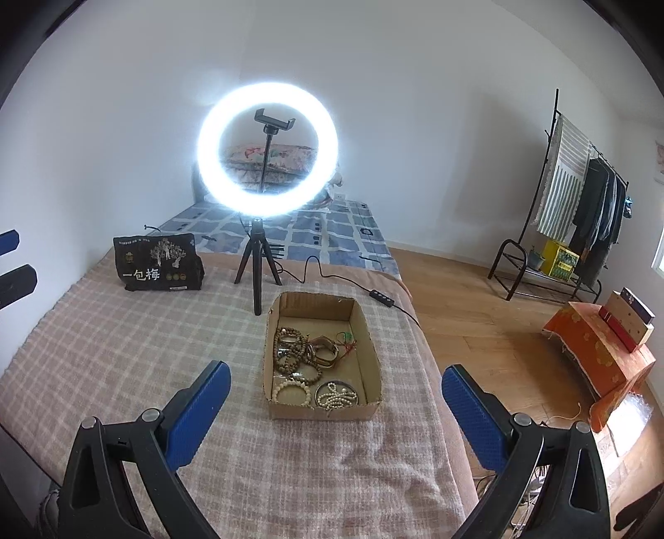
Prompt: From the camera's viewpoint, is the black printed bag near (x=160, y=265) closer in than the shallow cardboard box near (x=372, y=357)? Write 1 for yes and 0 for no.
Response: 0

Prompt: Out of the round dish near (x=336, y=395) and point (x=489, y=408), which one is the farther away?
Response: The round dish near (x=336, y=395)

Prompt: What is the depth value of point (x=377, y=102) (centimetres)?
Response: 136.0cm

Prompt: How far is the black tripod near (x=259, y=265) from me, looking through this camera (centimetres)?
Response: 53.7cm

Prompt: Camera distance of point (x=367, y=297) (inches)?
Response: 26.3in

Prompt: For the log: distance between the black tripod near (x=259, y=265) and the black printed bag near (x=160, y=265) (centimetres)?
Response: 25.9cm

